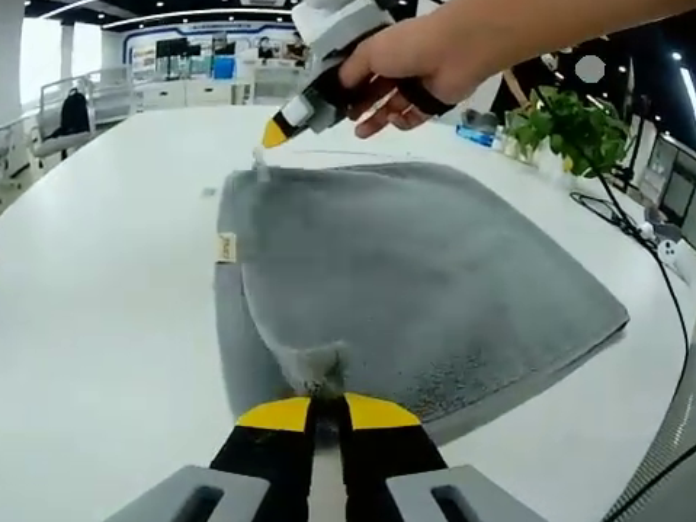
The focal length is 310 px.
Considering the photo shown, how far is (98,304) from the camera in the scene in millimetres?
155

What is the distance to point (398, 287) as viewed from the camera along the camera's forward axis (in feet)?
0.717

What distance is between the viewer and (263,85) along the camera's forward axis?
7.538 ft

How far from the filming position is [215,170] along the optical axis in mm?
368

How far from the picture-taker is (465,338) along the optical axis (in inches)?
7.33

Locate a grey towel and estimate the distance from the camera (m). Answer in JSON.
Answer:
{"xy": [436, 281], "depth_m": 0.231}

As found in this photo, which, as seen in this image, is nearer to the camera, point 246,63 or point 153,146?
point 153,146

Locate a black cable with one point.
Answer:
[642, 239]

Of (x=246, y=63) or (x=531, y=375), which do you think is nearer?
(x=531, y=375)

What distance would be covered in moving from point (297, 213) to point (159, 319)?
16.3 centimetres

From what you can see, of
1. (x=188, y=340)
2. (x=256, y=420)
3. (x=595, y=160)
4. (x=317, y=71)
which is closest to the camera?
(x=256, y=420)

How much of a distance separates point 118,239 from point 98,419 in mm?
173

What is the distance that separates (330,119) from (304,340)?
18.3 centimetres

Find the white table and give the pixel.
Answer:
[60, 339]

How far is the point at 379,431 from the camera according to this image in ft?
0.275

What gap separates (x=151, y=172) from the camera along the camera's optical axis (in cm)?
34.5

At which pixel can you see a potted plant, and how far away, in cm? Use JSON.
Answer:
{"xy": [568, 135], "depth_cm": 62.1}

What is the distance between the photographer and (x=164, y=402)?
0.391 ft

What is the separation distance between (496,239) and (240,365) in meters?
0.278

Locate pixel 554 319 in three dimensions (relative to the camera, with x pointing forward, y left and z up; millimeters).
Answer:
(214, -174, -49)

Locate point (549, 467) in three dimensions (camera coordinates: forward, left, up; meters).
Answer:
(0.111, -0.110, -0.112)
